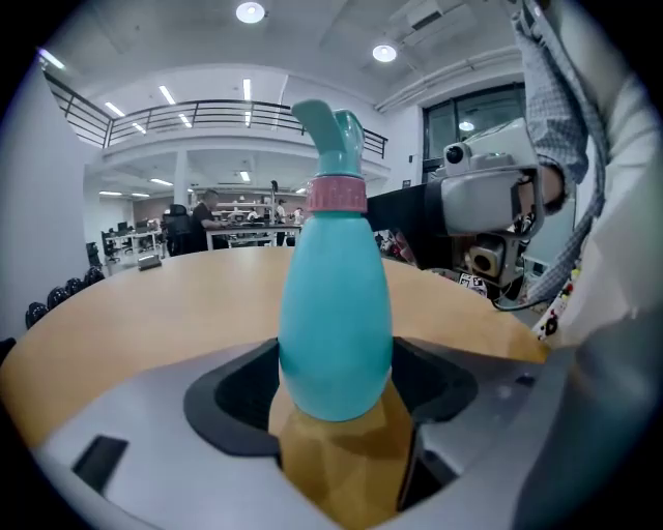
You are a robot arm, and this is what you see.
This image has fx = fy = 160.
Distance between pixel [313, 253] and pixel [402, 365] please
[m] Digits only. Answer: 0.070
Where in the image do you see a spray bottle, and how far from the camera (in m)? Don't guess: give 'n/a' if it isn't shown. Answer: [338, 331], 0.063 m
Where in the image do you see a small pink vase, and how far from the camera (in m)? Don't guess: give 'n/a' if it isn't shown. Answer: n/a
